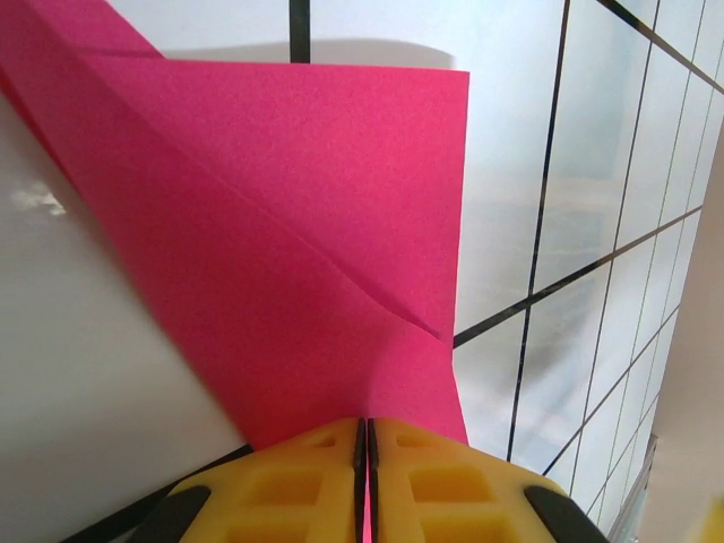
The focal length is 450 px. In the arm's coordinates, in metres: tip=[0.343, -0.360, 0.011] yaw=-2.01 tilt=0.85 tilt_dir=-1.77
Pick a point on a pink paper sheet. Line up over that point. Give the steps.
Pink paper sheet: pixel (275, 203)
Spot straight below the gripper: (355, 430)
Offset right in the image ~ -0.018 m
Offset up in the image ~ 0.050 m
Image right, in the arm's axes = (cos(yaw), sin(yaw)) = (cos(-2.01), sin(-2.01)) = (-0.425, -0.905)
Image up, in the arm's axes = (-sin(yaw), cos(yaw)) = (0.905, -0.425)
Move = offset right * image right + offset up * image up = -0.018 * (-0.425, -0.905) + 0.050 * (0.905, -0.425) = (0.053, -0.005) m
Goal = tip + move = (0.343, -0.360) + (0.053, -0.005) = (0.396, -0.365) m
Distance to move = sqrt(0.053**2 + (-0.005)**2) = 0.053 m
Lined up before moving (within 0.02 m)? 0.053 >= 0.02, so no
